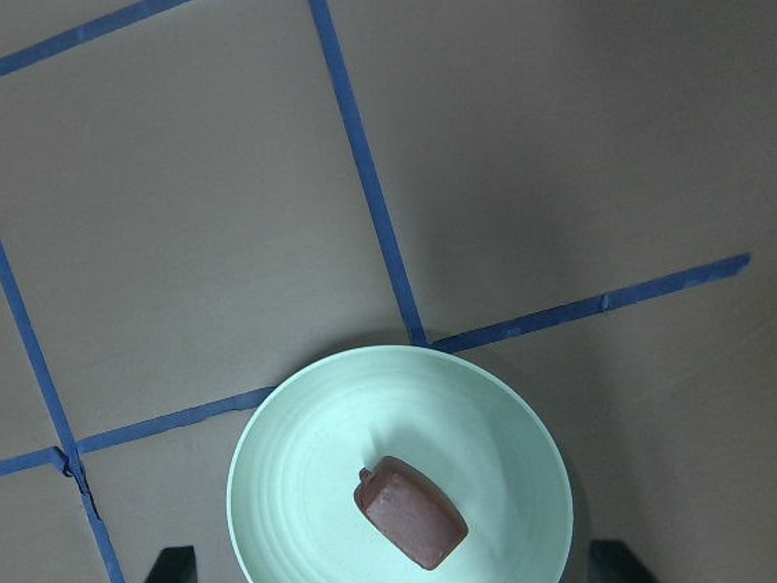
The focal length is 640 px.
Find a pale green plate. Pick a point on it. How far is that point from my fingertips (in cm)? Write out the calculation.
Where the fingertips would meet: at (388, 562), depth: about 16.0 cm
Pale green plate: at (425, 406), depth: about 37.9 cm
Forward = object depth - fingertip depth = 37.9 - 16.0 = 21.9 cm
Right of the fingertips: about 3.9 cm
Down from the fingertips: about -1.3 cm
Total distance = sqrt(forward^2 + right^2 + down^2) = sqrt(21.9^2 + 3.9^2 + (-1.3)^2) = 22.3 cm
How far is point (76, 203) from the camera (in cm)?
39.9
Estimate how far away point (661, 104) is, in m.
0.345
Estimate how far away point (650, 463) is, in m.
0.371
